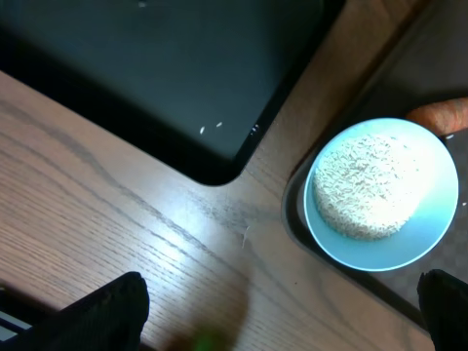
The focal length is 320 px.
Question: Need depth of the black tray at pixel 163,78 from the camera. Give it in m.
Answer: 0.258 m

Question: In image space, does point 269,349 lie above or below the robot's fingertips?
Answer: below

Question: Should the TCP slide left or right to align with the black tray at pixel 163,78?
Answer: left

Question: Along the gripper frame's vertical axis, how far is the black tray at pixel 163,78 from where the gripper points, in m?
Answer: 0.030 m up

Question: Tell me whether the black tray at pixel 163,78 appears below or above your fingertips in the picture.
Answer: above

